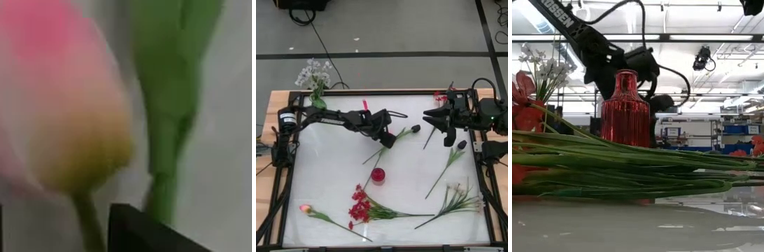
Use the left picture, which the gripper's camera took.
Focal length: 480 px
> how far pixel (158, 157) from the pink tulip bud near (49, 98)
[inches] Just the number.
1.6
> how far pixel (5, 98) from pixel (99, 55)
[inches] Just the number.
1.0
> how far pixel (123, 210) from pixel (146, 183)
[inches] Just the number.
1.2
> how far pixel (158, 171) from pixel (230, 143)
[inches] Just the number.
1.1
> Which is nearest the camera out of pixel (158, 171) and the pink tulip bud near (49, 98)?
pink tulip bud near (49, 98)
